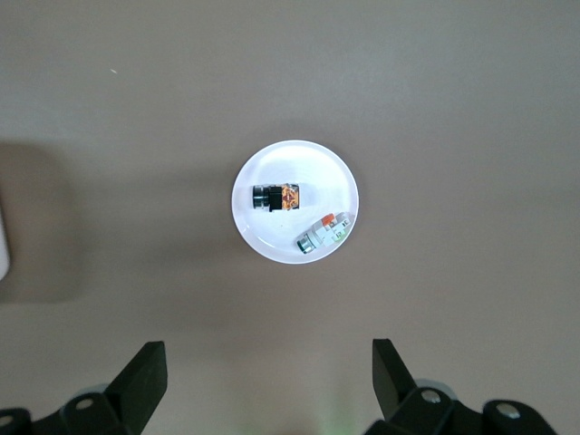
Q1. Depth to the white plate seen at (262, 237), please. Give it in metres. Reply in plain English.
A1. Around 0.540 metres.

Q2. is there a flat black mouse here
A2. Nope

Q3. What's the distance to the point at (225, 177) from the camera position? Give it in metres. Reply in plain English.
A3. 0.523 metres or so.

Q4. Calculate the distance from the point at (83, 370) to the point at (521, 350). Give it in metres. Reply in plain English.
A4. Looks like 0.763 metres.

